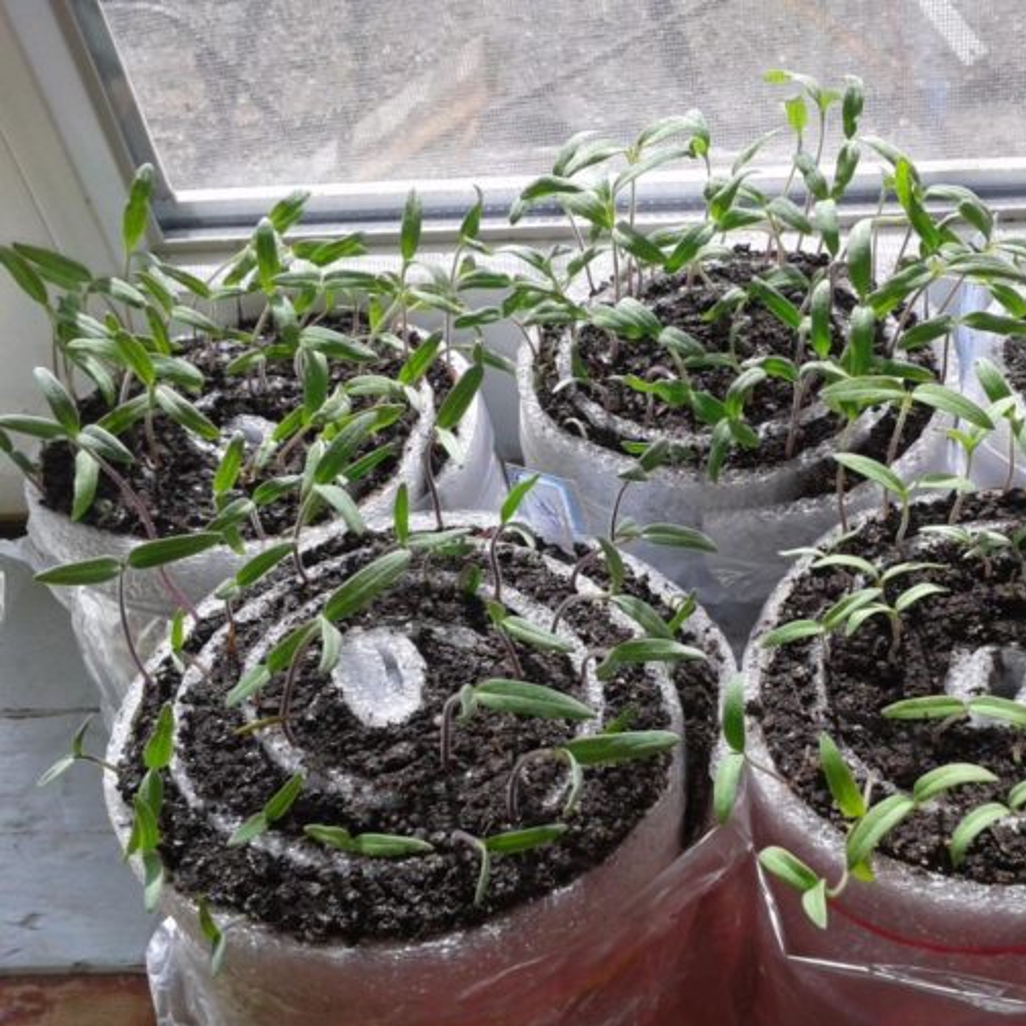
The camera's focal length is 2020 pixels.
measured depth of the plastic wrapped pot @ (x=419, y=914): 41.5 centimetres.
